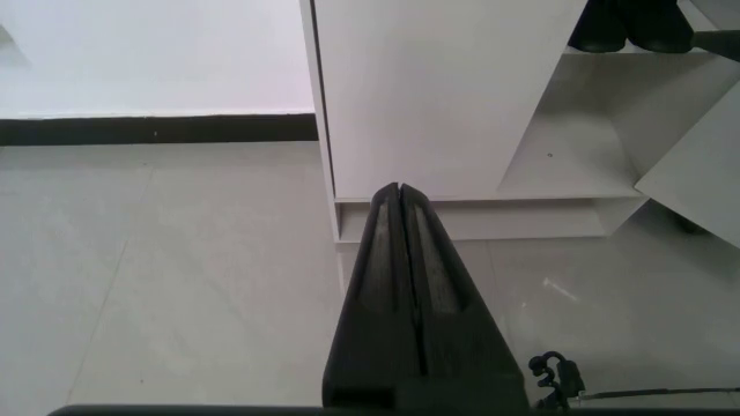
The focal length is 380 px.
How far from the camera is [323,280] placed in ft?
1.84

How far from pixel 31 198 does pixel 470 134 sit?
705 mm

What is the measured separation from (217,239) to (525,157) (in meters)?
0.48

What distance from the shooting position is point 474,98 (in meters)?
0.38

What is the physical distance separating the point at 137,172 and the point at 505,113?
23.87 inches

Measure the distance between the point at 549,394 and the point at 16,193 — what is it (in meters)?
0.87

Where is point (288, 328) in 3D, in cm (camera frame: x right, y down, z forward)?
(-10.9, 16.1, 52.0)

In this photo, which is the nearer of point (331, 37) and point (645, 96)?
point (331, 37)

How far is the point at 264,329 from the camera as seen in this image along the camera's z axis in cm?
51.8

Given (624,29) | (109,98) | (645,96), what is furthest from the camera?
(109,98)

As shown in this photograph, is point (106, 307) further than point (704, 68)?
Yes

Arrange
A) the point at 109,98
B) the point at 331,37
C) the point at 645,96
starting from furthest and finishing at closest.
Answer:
the point at 109,98 > the point at 645,96 > the point at 331,37

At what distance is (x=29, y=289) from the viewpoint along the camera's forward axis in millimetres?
545

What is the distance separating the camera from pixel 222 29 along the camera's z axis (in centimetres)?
54.1

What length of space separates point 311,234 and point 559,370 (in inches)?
15.62

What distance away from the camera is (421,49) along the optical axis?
1.083 ft

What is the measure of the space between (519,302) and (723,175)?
11.03 inches

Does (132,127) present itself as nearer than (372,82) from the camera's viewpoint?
No

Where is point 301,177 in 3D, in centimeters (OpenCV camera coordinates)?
(-11.5, -6.0, 66.1)

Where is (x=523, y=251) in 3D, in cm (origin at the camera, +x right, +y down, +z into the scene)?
(24.6, 6.3, 59.7)

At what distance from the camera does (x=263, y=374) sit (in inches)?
19.15

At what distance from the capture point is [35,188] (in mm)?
636

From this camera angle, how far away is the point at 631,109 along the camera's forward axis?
516 mm
